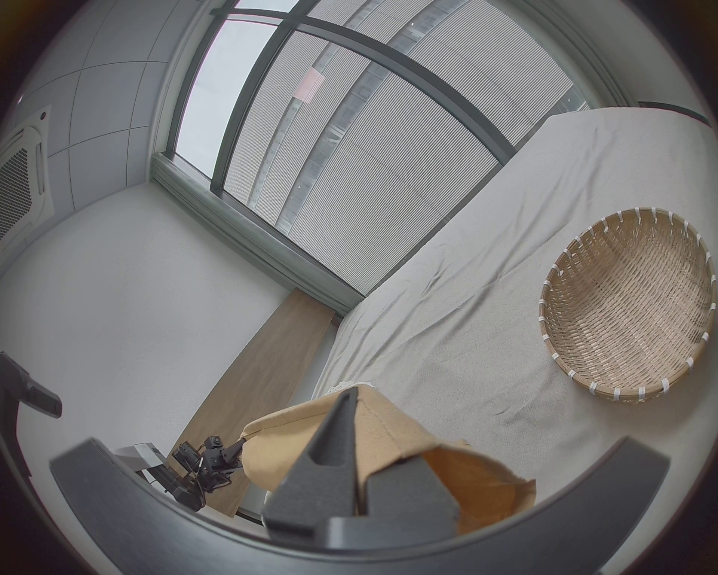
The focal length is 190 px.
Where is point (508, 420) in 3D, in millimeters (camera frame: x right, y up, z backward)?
(231, -205, -216)

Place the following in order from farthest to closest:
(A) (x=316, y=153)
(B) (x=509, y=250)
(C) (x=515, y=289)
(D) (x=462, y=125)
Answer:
(A) (x=316, y=153) > (D) (x=462, y=125) > (B) (x=509, y=250) > (C) (x=515, y=289)

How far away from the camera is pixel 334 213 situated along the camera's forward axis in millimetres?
1288

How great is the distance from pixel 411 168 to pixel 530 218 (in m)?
0.800

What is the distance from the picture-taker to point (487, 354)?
33.3 cm

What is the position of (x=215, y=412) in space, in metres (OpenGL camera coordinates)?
(-0.712, -0.618, -0.726)

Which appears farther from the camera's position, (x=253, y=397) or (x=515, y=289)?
(x=253, y=397)

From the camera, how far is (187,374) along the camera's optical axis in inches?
30.58

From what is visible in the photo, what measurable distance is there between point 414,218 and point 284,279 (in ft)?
3.536

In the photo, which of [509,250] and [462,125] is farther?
[462,125]

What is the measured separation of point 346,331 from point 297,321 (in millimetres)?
370

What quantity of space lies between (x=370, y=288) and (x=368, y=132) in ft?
3.532

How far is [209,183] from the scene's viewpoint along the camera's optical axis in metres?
1.363

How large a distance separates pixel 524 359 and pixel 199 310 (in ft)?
5.013

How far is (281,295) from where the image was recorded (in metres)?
1.524

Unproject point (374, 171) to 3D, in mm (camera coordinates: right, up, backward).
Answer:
(93, 710, -1075)

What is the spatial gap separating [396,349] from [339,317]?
1.031 metres

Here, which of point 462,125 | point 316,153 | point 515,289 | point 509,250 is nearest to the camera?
point 515,289

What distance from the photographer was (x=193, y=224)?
136.3cm

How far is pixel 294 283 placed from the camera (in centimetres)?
150.2

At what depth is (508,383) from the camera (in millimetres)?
258

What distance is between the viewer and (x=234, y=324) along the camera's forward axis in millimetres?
1135

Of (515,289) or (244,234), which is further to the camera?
(244,234)
